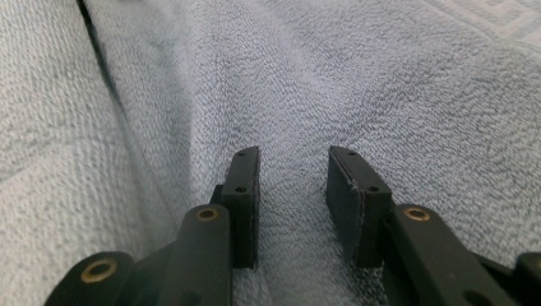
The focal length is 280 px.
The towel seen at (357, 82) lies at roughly 15.1 cm from the camera.
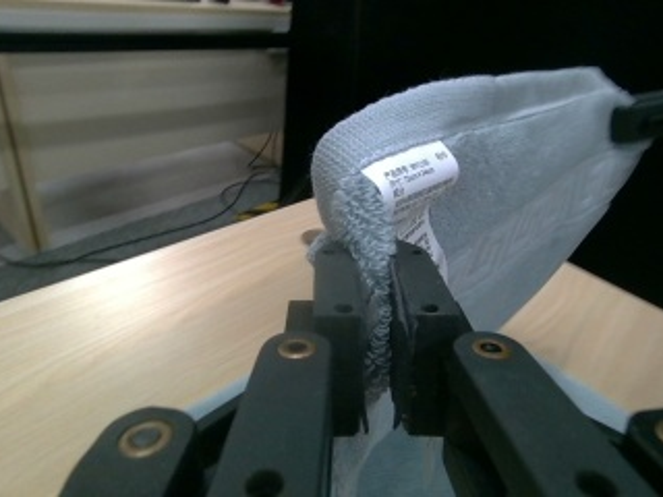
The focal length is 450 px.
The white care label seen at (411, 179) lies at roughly 11.9 cm from the camera.
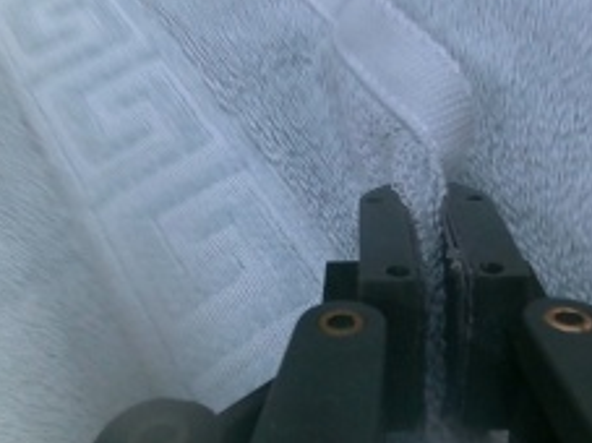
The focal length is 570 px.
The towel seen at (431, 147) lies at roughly 10.4 cm from the camera.
